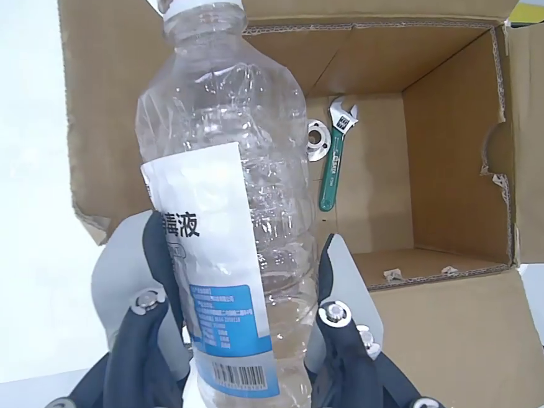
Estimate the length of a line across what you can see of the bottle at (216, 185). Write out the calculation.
True size: about 5.6 cm
Endpoints: (149, 191), (308, 179)
Size in pixels = sqrt((308 - 149)^2 + (191 - 179)^2) = 159 px
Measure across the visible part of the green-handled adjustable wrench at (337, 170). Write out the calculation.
True size: about 12.4 cm
Endpoints: (333, 207), (344, 110)
Size in pixels = sqrt((344 - 333)^2 + (207 - 110)^2) = 98 px
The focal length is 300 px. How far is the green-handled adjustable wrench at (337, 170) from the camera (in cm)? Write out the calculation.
Depth = focal length * true size / size in pixels = 300 * 12.4 / 98 = 38.0 cm
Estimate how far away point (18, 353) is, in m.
0.380
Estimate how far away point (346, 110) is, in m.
0.388
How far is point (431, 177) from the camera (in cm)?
36.1
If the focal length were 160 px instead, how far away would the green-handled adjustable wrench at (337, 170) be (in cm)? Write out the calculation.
Depth = focal length * true size / size in pixels = 160 * 12.4 / 98 = 20.2 cm
